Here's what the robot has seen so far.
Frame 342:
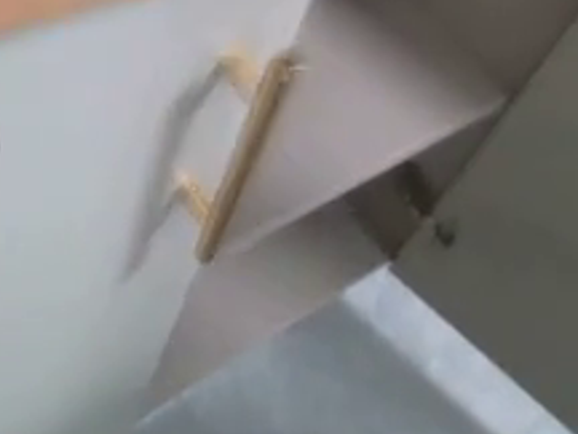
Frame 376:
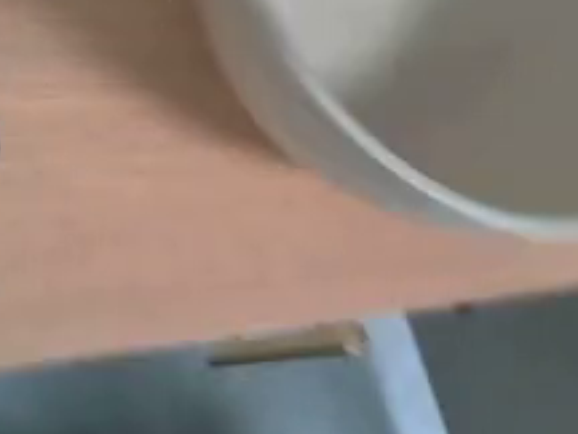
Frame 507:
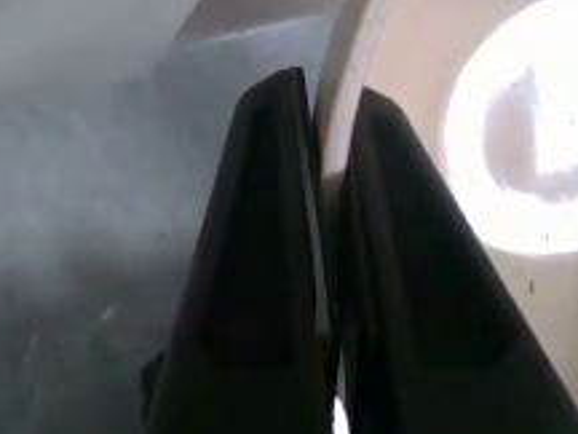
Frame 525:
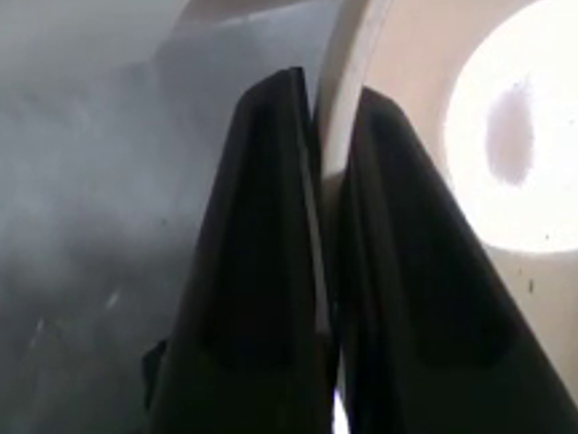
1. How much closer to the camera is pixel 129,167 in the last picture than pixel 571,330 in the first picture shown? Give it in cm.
14 centimetres.
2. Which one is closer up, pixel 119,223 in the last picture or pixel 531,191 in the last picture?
Pixel 531,191 in the last picture.
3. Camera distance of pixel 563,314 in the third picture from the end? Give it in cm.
83 centimetres.
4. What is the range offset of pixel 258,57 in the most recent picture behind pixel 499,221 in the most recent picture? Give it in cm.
63 centimetres.
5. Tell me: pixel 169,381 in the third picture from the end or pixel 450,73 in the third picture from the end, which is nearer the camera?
Pixel 450,73 in the third picture from the end.
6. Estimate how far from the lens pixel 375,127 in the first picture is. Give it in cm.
71 centimetres.
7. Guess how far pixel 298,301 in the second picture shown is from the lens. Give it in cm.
23 centimetres.
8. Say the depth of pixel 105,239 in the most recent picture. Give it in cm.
76 centimetres.
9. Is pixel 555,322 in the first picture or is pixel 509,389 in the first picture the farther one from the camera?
Pixel 509,389 in the first picture.
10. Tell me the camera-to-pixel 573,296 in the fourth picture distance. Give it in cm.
18 centimetres.
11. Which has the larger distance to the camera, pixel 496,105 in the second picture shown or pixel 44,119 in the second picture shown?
Pixel 496,105 in the second picture shown.
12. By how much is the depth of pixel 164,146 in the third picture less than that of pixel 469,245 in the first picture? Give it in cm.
14 centimetres.
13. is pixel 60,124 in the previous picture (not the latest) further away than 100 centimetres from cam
No.
